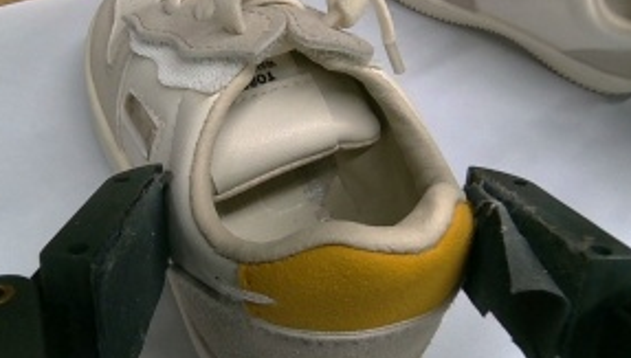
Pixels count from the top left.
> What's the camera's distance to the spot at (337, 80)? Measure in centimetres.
around 11.0 centimeters
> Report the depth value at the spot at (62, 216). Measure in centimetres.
around 14.0 centimeters
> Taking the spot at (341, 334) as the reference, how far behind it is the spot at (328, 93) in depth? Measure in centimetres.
around 3.0 centimeters
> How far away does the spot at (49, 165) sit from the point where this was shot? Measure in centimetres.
around 14.9 centimeters
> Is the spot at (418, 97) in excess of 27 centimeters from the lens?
no
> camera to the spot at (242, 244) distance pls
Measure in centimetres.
around 7.8 centimeters
